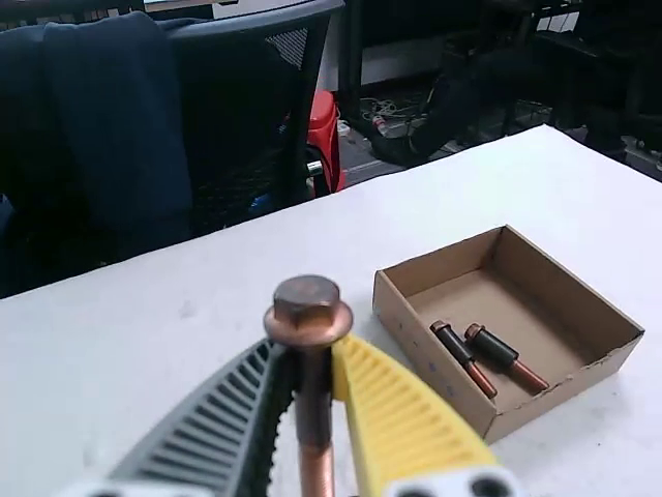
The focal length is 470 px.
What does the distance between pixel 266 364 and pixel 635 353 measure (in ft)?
1.580

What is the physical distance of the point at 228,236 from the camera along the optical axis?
581mm

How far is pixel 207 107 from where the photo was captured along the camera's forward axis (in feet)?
2.274

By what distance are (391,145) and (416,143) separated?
13.5 cm

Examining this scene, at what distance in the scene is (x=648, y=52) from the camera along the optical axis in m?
1.318

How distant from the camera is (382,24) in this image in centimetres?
225.5

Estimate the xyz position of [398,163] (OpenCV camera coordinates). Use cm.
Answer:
(28.7, -38.4, 204.3)

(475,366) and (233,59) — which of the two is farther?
(233,59)

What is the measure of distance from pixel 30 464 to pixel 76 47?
439 mm

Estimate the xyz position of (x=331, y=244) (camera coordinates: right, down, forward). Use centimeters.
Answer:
(-0.2, -0.7, 57.9)

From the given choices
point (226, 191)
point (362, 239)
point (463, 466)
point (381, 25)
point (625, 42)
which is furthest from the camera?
point (381, 25)

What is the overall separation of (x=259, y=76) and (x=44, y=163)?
328 millimetres

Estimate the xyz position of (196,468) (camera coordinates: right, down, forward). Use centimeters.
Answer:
(-2.3, 3.6, 7.9)

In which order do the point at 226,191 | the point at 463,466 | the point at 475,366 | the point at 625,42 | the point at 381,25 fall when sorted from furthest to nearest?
the point at 381,25 > the point at 625,42 > the point at 226,191 > the point at 475,366 > the point at 463,466

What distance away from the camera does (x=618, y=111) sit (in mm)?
1466

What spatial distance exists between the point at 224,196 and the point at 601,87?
126.7 centimetres

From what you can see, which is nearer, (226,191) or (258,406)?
(258,406)

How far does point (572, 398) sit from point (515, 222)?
0.916ft

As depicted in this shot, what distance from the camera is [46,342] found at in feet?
1.510

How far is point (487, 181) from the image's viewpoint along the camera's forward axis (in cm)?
71.1

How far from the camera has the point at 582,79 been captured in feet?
4.832

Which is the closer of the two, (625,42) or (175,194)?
(175,194)

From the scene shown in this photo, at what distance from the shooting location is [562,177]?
28.31 inches
